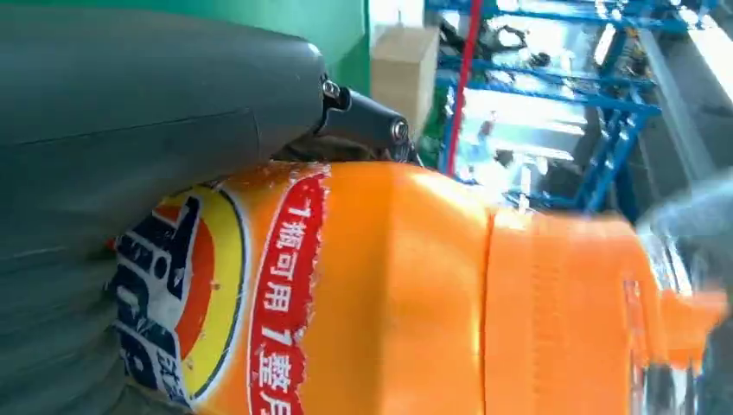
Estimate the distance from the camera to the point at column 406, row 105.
85 cm
